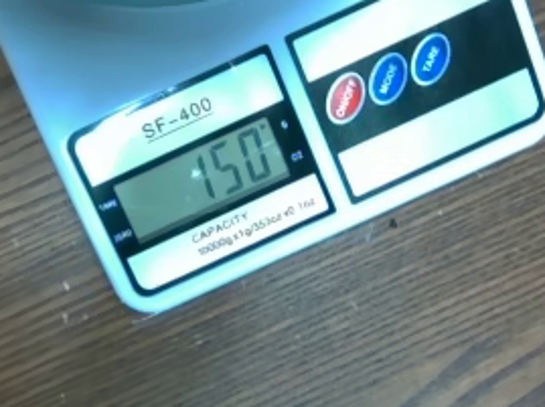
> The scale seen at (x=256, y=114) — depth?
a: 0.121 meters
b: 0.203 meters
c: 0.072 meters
b
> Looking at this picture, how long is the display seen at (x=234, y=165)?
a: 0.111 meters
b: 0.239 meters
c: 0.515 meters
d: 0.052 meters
d
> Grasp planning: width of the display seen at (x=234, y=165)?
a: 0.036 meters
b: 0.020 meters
b
